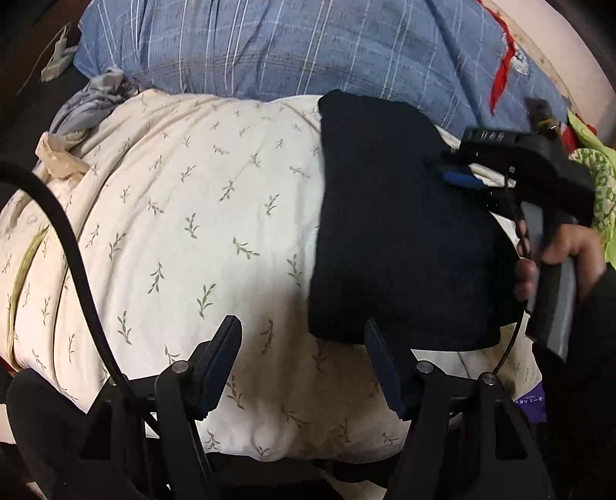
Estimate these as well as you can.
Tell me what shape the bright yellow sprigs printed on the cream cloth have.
The sprigs on the cream cloth are not bright yellow but a dark, muted colour, and they look like small leafy twigs.
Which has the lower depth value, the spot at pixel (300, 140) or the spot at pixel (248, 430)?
The spot at pixel (248, 430)
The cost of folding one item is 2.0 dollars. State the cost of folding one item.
Folding one item costs 2.0 dollars.
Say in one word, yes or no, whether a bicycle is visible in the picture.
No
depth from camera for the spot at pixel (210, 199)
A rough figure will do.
21 centimeters
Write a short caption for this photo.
Robot gripper facing folded dark fabric
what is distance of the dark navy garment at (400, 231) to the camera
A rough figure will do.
17 centimeters
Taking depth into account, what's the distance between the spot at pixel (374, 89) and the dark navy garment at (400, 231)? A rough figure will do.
38 centimeters
